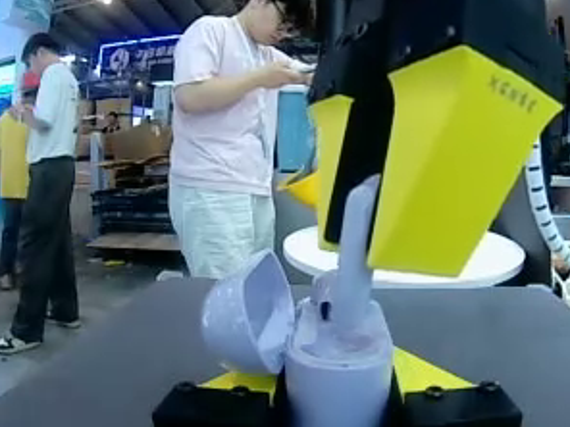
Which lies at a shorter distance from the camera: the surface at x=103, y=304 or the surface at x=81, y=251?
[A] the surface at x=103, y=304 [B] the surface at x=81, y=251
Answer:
[A] the surface at x=103, y=304
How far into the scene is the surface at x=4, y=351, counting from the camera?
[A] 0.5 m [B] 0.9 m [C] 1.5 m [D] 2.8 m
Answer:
[C] 1.5 m
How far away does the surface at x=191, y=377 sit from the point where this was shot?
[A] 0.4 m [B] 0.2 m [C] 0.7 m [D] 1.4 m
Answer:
[A] 0.4 m
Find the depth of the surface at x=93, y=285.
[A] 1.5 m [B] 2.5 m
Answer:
[B] 2.5 m
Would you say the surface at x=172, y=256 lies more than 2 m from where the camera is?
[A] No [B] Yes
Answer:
[B] Yes
